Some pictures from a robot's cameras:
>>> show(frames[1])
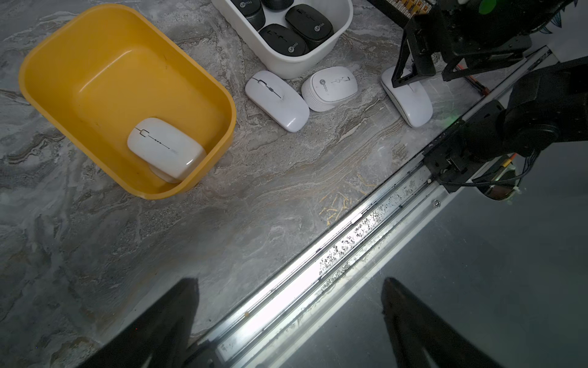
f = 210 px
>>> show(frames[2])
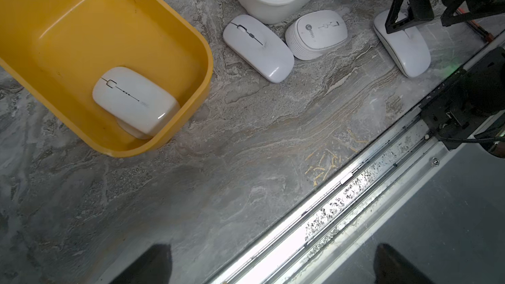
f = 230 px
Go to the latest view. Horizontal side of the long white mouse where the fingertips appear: right
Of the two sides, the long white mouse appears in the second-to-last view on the left.
